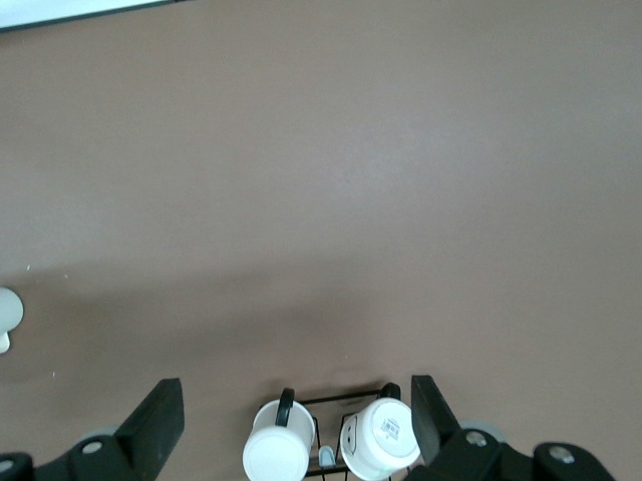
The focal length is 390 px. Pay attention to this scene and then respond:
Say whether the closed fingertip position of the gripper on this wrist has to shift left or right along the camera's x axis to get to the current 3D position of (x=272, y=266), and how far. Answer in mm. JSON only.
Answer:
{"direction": "left", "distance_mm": 71}

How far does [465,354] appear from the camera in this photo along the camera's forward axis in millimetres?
627

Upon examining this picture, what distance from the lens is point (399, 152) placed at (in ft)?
1.968

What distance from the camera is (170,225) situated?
24.29 inches

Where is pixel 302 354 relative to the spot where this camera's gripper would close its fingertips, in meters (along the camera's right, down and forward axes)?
(-0.024, 0.123, 0.469)

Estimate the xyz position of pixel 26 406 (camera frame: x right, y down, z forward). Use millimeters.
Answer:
(-500, 277, 648)

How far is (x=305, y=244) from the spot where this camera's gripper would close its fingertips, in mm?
456

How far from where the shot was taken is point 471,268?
2.016 ft

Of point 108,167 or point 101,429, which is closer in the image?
point 108,167

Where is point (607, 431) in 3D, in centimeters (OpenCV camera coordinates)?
(46.8, 31.3, 63.5)

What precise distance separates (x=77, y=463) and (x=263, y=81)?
1.906ft

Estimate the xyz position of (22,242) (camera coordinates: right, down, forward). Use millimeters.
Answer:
(-488, 0, 623)

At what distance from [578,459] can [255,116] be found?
58.7cm

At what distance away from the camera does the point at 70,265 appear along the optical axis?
24.61 inches

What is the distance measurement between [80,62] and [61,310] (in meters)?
0.396

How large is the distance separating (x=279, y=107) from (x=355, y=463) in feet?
1.738

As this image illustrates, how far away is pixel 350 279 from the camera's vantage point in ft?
2.033

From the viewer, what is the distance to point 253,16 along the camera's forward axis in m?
0.583

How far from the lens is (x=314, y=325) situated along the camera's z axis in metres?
0.628

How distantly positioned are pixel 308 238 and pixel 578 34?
0.511 m

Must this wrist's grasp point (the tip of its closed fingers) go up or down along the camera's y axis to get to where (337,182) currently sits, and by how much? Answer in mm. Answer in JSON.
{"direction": "up", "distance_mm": 152}

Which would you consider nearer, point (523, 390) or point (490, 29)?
point (490, 29)

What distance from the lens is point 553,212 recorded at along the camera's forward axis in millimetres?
604

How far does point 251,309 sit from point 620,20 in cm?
71.2
